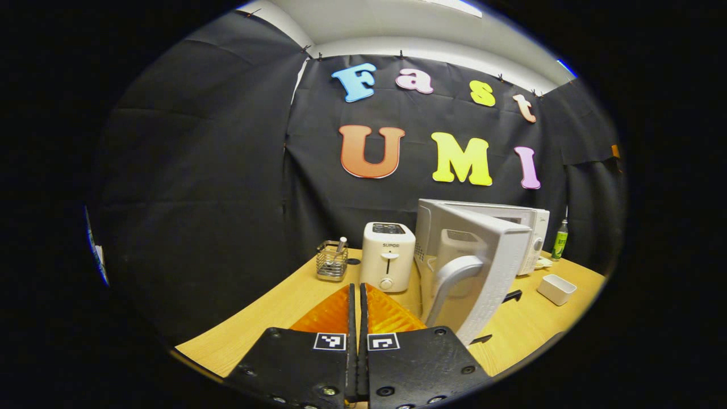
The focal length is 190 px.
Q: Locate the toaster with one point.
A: x=388, y=264
